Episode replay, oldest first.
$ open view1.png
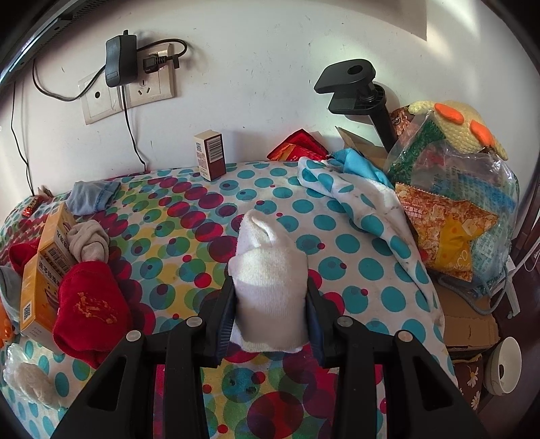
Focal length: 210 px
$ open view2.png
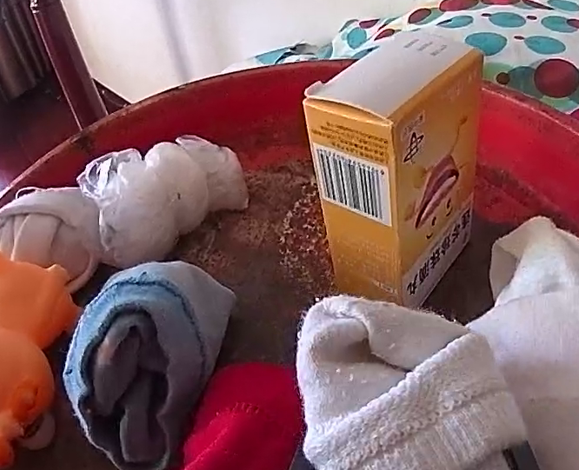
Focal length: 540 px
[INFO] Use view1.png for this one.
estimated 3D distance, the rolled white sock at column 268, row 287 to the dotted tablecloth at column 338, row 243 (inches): 4.6
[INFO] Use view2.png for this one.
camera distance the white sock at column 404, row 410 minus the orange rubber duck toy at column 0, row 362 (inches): -2.9
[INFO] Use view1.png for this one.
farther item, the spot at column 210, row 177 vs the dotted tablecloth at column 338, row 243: spot at column 210, row 177
